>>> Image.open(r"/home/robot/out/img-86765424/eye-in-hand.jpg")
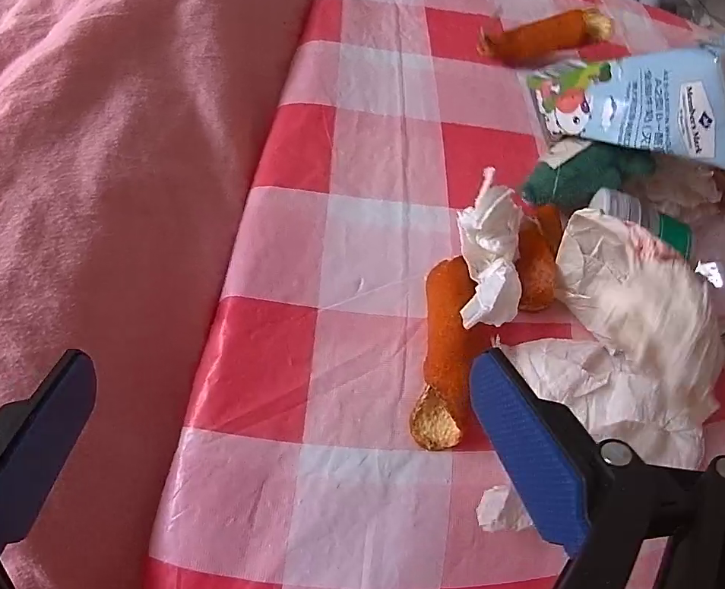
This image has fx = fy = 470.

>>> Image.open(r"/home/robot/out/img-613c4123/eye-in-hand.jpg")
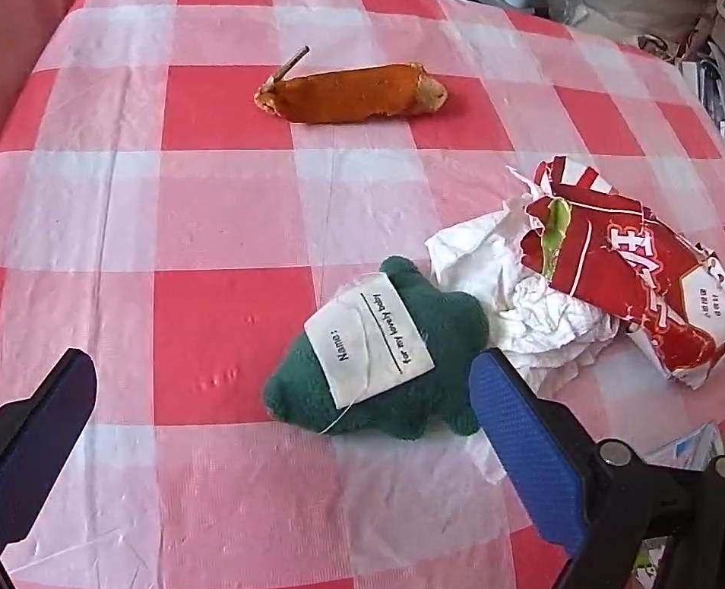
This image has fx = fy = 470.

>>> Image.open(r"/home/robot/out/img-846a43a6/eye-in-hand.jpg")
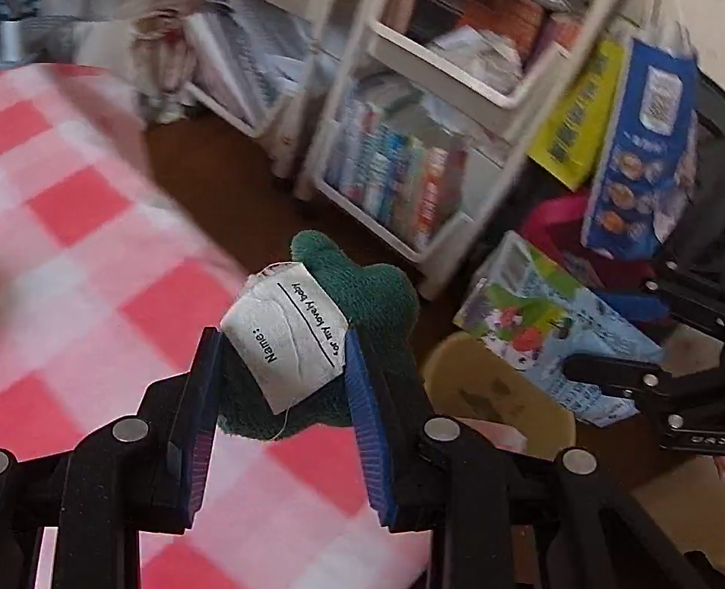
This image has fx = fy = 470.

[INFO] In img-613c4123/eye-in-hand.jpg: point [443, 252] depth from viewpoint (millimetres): 161
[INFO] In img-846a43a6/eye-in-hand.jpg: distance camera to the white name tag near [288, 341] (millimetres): 116
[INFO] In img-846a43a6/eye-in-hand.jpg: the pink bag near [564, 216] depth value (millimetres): 516
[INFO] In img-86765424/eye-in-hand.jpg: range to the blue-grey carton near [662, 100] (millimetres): 160
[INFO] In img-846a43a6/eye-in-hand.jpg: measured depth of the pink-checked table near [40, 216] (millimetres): 238
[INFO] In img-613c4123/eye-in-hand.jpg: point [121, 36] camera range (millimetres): 188
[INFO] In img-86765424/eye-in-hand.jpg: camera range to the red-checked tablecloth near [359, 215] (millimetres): 204
